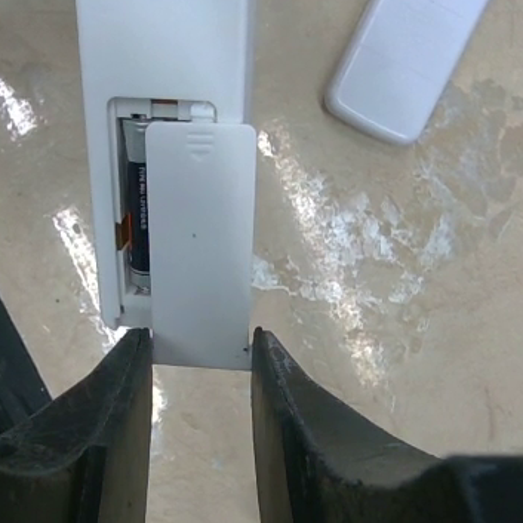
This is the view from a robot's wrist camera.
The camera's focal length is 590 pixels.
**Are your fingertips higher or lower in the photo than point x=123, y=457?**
higher

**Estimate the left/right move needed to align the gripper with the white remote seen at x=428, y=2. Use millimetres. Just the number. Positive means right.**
111

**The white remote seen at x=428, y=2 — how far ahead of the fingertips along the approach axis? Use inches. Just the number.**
8.1

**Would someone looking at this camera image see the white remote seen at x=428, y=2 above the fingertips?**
yes

